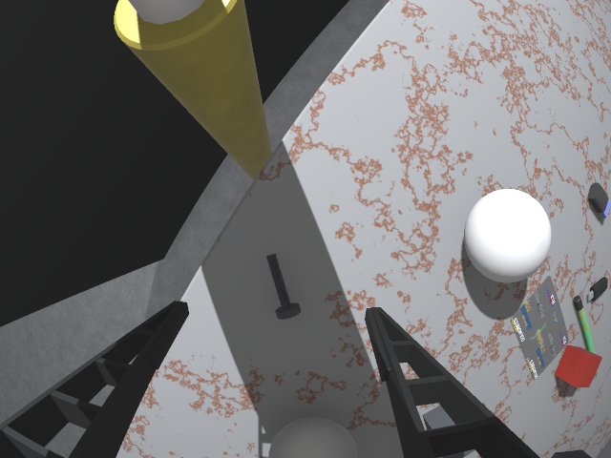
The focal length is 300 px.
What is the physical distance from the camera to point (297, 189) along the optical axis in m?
0.17

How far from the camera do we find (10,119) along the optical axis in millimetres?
178

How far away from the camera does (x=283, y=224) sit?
17.5cm

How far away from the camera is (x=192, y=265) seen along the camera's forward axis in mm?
1016

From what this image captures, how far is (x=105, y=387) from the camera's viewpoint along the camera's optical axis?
1012 millimetres

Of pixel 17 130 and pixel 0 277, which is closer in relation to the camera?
pixel 17 130

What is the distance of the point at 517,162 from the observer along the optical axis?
18.4 cm

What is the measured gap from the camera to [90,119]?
0.30 metres

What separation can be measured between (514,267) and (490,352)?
98 mm

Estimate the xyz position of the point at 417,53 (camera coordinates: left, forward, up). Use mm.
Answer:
(-77, 175, 120)

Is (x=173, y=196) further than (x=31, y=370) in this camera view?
No

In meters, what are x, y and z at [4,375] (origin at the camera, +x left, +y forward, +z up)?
(1.701, 0.961, -0.827)

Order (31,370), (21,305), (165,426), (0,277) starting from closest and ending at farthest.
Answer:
(165,426) → (0,277) → (21,305) → (31,370)

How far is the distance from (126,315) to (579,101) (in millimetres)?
1338

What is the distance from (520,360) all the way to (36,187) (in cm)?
53.6

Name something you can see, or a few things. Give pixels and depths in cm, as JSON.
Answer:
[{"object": "block", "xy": [578, 366], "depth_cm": 17.6}, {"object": "plug", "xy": [599, 199], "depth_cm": 18.0}, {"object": "ball", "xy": [507, 236], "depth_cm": 13.4}, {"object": "pen", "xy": [584, 324], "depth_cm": 19.2}, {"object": "bolt", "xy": [286, 306], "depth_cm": 16.8}, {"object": "card", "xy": [540, 327], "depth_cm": 19.3}]

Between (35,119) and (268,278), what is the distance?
0.30 meters

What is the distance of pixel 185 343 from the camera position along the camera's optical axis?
17.4 centimetres
